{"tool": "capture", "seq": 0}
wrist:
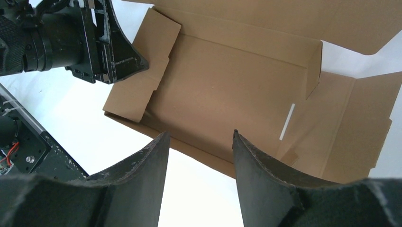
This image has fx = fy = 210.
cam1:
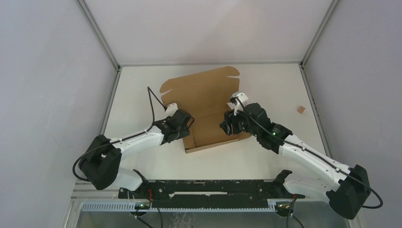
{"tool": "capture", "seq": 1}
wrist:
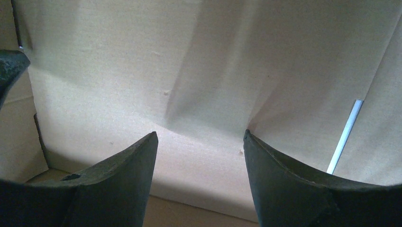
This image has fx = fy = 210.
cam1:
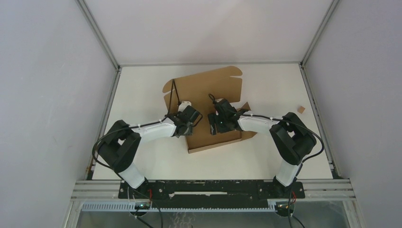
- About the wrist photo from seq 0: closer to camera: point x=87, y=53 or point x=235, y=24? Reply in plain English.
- Looking at point x=87, y=53 and point x=235, y=24, the camera sits closer to point x=87, y=53.
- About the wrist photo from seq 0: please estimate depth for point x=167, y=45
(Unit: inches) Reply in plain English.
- The z-distance from the camera to point x=167, y=45 is 13.0 inches.
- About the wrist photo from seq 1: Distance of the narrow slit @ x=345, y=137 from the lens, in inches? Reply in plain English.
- From where the picture was taken, the narrow slit @ x=345, y=137 is about 5.2 inches away.
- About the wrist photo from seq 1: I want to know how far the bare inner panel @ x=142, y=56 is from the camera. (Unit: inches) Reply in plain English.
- The bare inner panel @ x=142, y=56 has a depth from the camera of 5.5 inches.
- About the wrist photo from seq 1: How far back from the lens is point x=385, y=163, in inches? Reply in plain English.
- From the lens, point x=385, y=163 is about 5.2 inches away.
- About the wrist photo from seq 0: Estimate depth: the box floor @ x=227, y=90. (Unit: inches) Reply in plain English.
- Along the camera's viewing axis, the box floor @ x=227, y=90 is 13.0 inches out.
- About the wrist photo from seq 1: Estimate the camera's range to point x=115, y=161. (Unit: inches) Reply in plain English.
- Along the camera's viewing axis, point x=115, y=161 is 3.5 inches out.
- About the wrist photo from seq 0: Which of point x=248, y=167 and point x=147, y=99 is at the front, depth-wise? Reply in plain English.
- Point x=248, y=167 and point x=147, y=99 differ in depth, and the closer of them is point x=248, y=167.
